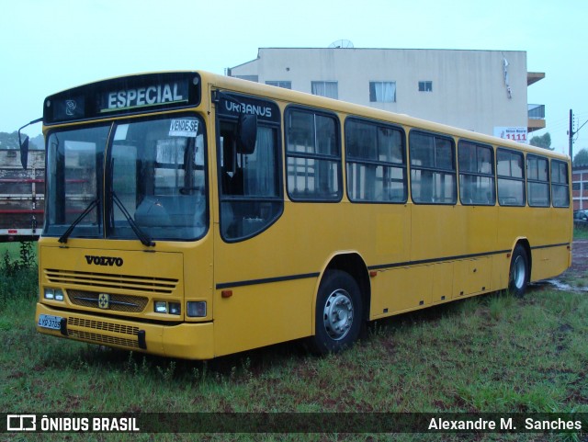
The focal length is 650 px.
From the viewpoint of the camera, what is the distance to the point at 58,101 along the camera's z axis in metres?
7.06

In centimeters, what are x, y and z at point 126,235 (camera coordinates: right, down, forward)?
(-159, 14, 621)

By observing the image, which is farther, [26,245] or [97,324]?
[26,245]

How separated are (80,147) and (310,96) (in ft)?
8.24

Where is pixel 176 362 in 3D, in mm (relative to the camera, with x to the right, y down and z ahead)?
(-1278, 1544, 7145)

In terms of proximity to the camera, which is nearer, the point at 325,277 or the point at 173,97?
the point at 173,97

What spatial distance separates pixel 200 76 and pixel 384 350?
389 centimetres

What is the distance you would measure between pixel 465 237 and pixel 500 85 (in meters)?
34.4

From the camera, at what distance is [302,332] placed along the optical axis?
699 cm

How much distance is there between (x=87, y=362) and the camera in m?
6.94

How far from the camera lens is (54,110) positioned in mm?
7094

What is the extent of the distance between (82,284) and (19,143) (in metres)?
1.92

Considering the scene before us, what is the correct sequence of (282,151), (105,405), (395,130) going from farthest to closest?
1. (395,130)
2. (282,151)
3. (105,405)

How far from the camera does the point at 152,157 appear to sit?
6.14 metres

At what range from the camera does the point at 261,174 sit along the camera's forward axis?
21.5 ft

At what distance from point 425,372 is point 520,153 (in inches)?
279

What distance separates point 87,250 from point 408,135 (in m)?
4.65

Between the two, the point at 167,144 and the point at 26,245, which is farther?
the point at 26,245

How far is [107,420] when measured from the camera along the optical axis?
5285 millimetres

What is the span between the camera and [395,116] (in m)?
8.80

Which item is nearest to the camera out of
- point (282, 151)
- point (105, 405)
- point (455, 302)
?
point (105, 405)

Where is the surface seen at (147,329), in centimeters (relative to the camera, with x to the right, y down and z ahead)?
(-132, 98, 591)

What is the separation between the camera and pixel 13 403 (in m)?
5.70
